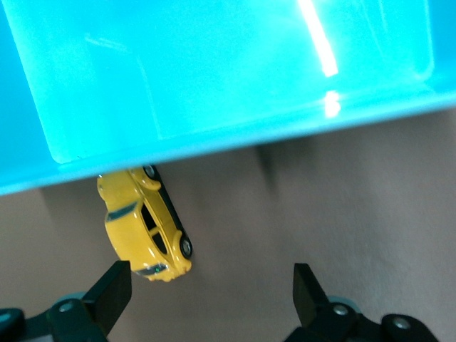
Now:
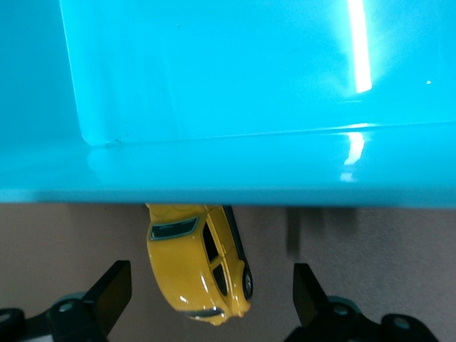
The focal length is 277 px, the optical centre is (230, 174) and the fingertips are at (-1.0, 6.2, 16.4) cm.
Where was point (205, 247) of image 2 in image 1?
[143, 221]
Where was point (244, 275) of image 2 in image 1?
[182, 241]
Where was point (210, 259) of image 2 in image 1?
[149, 229]
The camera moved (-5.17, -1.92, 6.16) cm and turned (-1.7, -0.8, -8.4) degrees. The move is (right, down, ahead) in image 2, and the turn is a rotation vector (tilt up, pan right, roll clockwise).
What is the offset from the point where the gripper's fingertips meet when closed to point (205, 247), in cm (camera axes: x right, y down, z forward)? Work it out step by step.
In image 1: (143, 221)
Lens distortion: small
Corrected for the turn = (143, 221) rotated by (1.7, 0.8, 8.4) degrees = (142, 200)
Parallax in x = 142 - 205 = -63 px
Pixels from centre = 142 - 230 = -88 px
Depth = (focal length * move right - pixels from centre * move ahead) / parallax = (277 * (-5.17) - (-88) * 6.16) / (-63) = (-1432.09 - (-542.08)) / (-63) = -890.01 / (-63) = 14.1 cm
Right of the camera = (x - centre x) * depth / focal length = (205 - 230) * 14.1 / 277 = -1.3 cm
Down from the camera = (y - centre y) * depth / focal length = (247 - 174) * 14.1 / 277 = 3.7 cm
From the fingertips = (right, down, depth) - fingertips = (-1.3, 3.7, 14.1) - (-1.0, 6.2, 16.4) = (-0.3, -2.5, -2.3) cm
If I closed now, would that point be between the fingertips? no
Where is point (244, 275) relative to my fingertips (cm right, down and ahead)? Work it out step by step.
In image 1: (182, 241)
Lens distortion: small
Corrected for the turn = (182, 241) rotated by (1.7, 0.8, 8.4) degrees = (178, 225)
Parallax in x = 178 - 244 = -66 px
Pixels from centre = 178 - 230 = -52 px
Depth = (focal length * move right - pixels from centre * move ahead) / parallax = (277 * (-5.17) - (-52) * 6.16) / (-66) = (-1432.09 - (-320.32)) / (-66) = -1111.77 / (-66) = 16.8 cm
Right of the camera = (x - centre x) * depth / focal length = (244 - 230) * 16.8 / 277 = 0.8 cm
Down from the camera = (y - centre y) * depth / focal length = (275 - 174) * 16.8 / 277 = 6.1 cm
From the fingertips = (right, down, depth) - fingertips = (0.8, 6.1, 16.8) - (-1.0, 6.2, 16.4) = (1.8, -0.1, 0.4) cm
If I closed now, would that point be between the fingertips? yes
